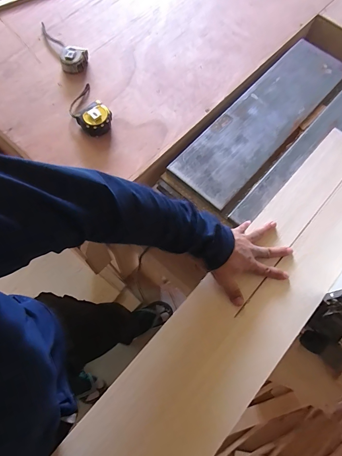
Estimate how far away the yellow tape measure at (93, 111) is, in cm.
67.9
